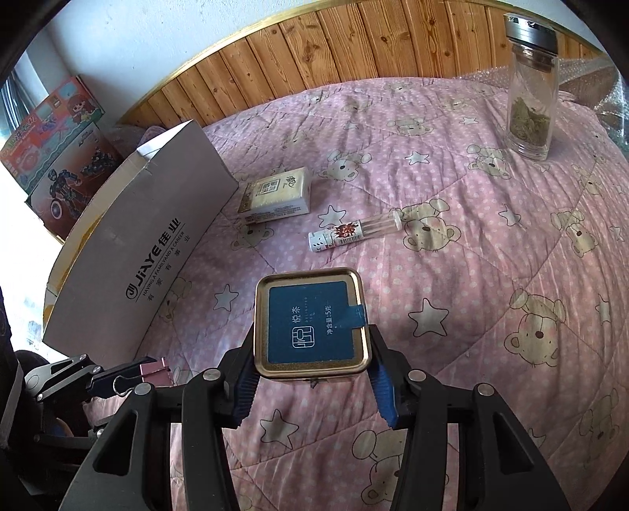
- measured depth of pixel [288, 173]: 25.4 cm
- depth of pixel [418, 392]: 6.8 cm
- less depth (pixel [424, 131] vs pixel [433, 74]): Pixel [424, 131]
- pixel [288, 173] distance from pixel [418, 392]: 24.5 cm
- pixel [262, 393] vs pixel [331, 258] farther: Pixel [331, 258]
